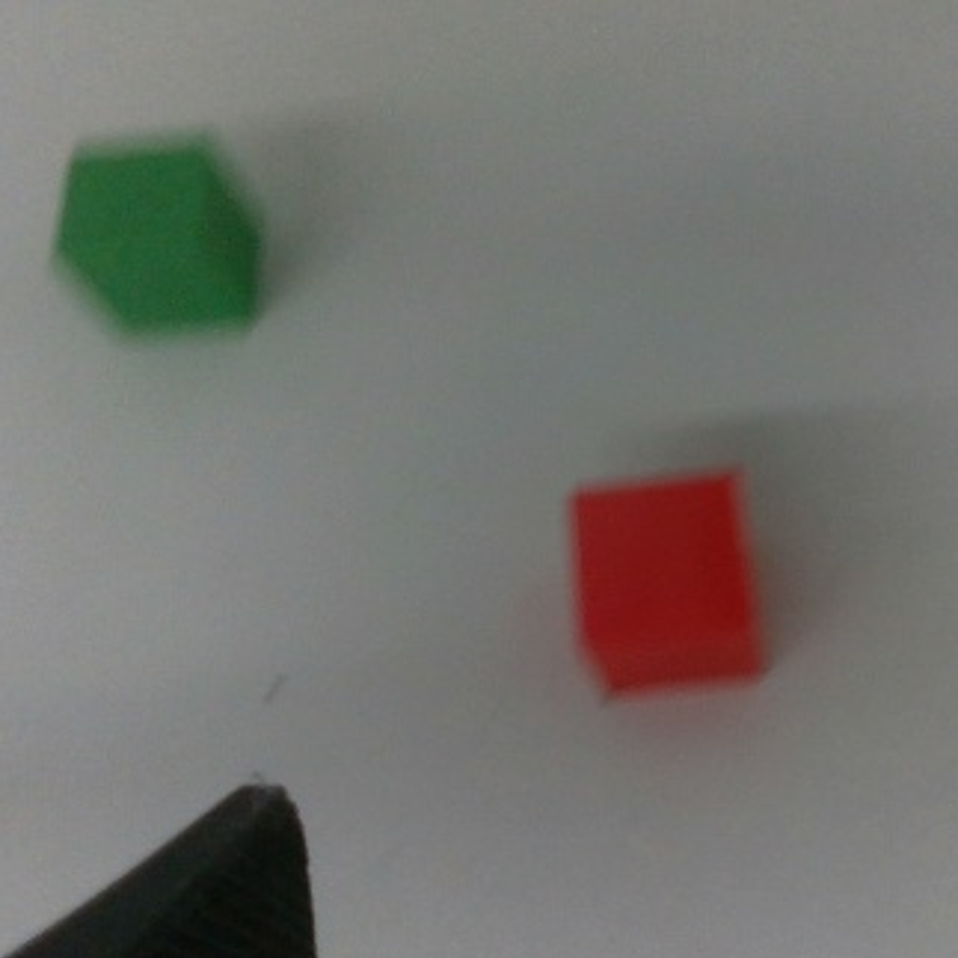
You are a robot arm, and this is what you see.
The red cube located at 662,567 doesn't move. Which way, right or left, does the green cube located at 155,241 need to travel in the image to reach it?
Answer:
right
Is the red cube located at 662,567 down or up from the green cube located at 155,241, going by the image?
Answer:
down
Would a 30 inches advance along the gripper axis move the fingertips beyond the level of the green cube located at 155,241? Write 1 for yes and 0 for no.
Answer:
1
